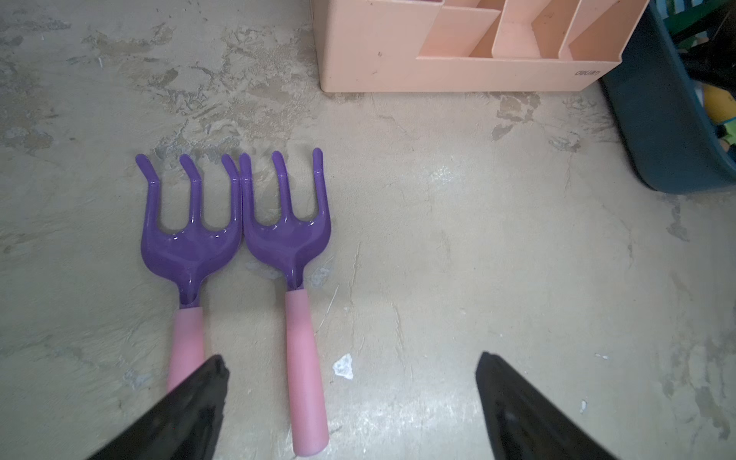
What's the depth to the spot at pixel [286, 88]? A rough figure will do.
That's 0.25 metres.
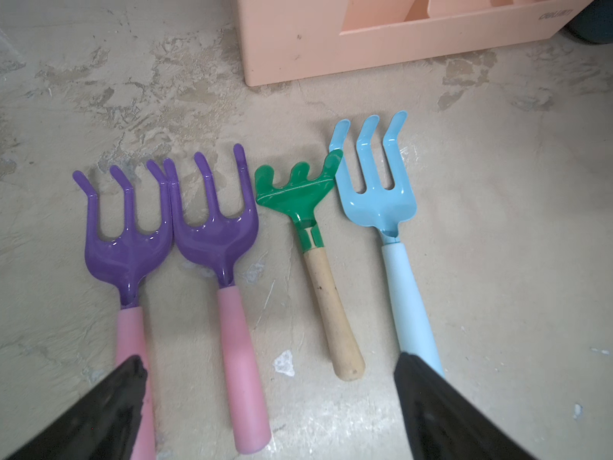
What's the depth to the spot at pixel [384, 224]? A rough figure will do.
That's 0.23 metres.
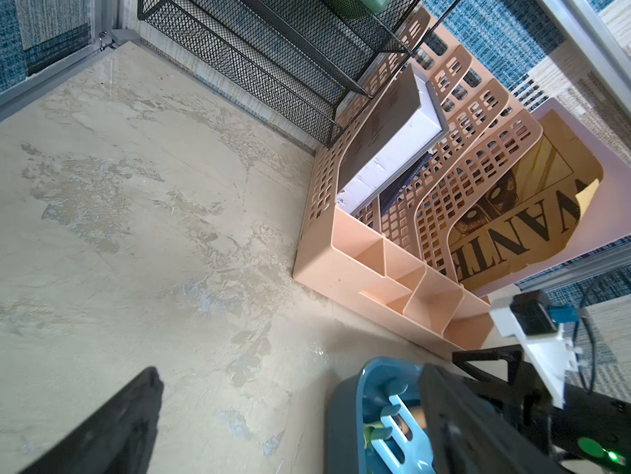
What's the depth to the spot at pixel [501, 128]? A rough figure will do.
That's 0.50 metres.
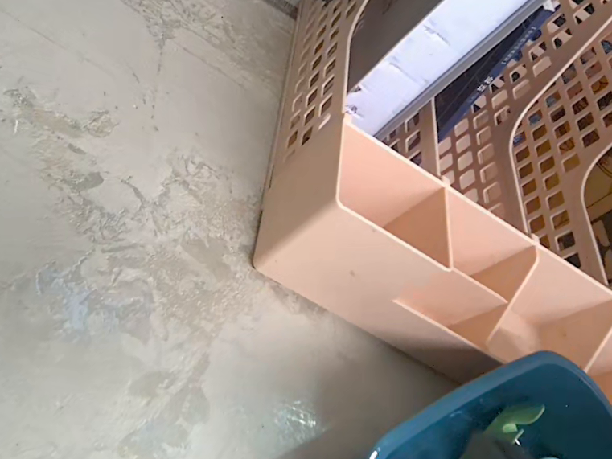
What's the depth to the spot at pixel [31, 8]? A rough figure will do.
That's 0.36 metres.
